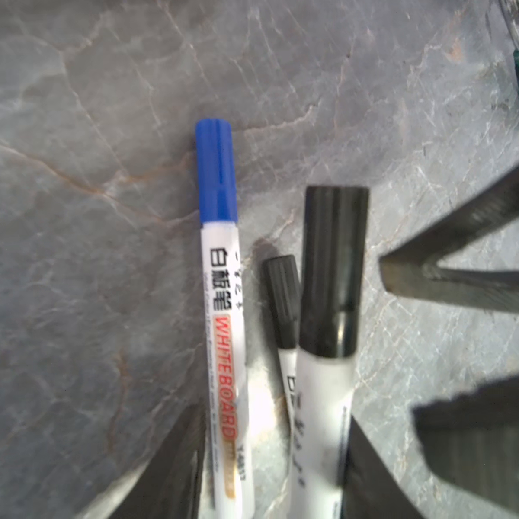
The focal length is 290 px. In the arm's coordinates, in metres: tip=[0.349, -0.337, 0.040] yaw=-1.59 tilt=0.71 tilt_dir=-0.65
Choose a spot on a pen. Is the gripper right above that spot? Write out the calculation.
Pen: pixel (227, 406)
Going straight down, the gripper lands at: (258, 424)
Offset right in the picture ≈ -0.007 m
Offset up in the picture ≈ 0.003 m
Picture right, in the arm's axes = (cos(yaw), sin(yaw)) = (cos(-1.59), sin(-1.59)) = (-0.019, -1.000)
Picture up, in the arm's axes = (-sin(yaw), cos(yaw)) = (1.000, -0.019)
Move = offset right × picture right + offset up × picture up = -0.007 × (-0.019, -1.000) + 0.003 × (1.000, -0.019) = (0.003, 0.007) m
Goal = tip + move = (0.349, -0.337) + (0.003, 0.007) = (0.352, -0.330) m
Length of the move = √(0.003² + 0.007²) = 0.008 m
Lined up (within 0.02 m)? 0.008 < 0.02, so yes
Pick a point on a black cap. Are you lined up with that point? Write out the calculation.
Black cap: pixel (279, 267)
Going straight down, the gripper lands at: (258, 424)
Offset right in the picture ≈ 0.013 m
Offset up in the picture ≈ 0.047 m
Picture right, in the arm's axes = (cos(yaw), sin(yaw)) = (cos(-1.59), sin(-1.59)) = (-0.019, -1.000)
Picture up, in the arm's axes = (-sin(yaw), cos(yaw)) = (1.000, -0.019)
Move = offset right × picture right + offset up × picture up = 0.013 × (-0.019, -1.000) + 0.047 × (1.000, -0.019) = (0.047, -0.014) m
Goal = tip + move = (0.349, -0.337) + (0.047, -0.014) = (0.396, -0.351) m
Length of the move = √(0.047² + (-0.014)²) = 0.049 m
Lined up (within 0.02 m)? 0.049 ≥ 0.02, so no
